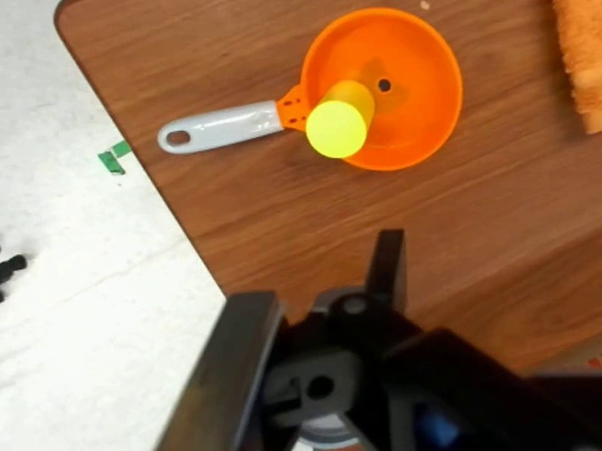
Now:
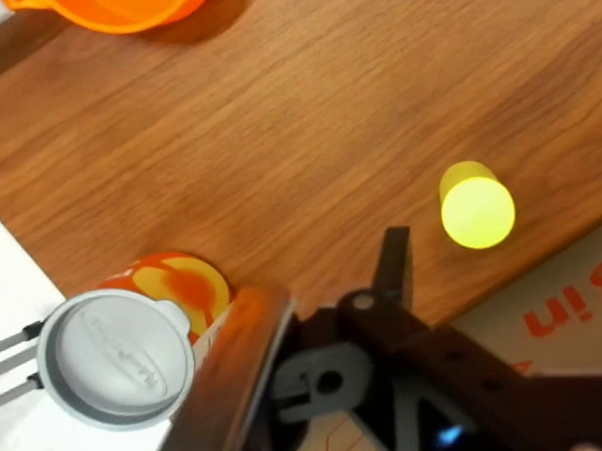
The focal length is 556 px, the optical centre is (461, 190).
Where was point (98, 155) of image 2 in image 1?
[304, 231]
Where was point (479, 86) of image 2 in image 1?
[588, 219]
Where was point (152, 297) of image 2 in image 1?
hidden
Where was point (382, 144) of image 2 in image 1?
[513, 249]
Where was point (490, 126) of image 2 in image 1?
[588, 247]
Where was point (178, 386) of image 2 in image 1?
hidden
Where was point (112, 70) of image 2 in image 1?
[332, 172]
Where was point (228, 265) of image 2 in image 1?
hidden
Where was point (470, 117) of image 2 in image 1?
[576, 239]
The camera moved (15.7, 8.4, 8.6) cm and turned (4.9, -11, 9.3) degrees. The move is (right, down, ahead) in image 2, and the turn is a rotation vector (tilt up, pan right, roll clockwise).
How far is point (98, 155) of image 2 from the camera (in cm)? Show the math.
In image 1: (304, 231)
Lens distortion: small
Corrected for the turn = (304, 231) rotated by (-4.9, 11, -9.3) degrees = (425, 293)
Parallax in x = 425 - 98 = 327 px
Pixels from centre = 425 - 461 = -36 px
Depth = (focal length · move right - pixels from centre · move ahead) / parallax = (556 · 15.7 - (-36) · 8.6) / 327 = (8729.2 - (-309.6)) / 327 = 9038.8 / 327 = 27.6 cm
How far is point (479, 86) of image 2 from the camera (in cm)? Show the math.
In image 1: (588, 219)
Lens distortion: small
Corrected for the turn = (588, 219) rotated by (-4.9, 11, -9.3) degrees = (715, 239)
Parallax in x = 715 - 479 = 236 px
Pixels from centre = 715 - 461 = 254 px
Depth = (focal length · move right - pixels from centre · move ahead) / parallax = (556 · 15.7 - 254 · 8.6) / 236 = (8729.2 - 2184.4) / 236 = 6544.8 / 236 = 27.7 cm
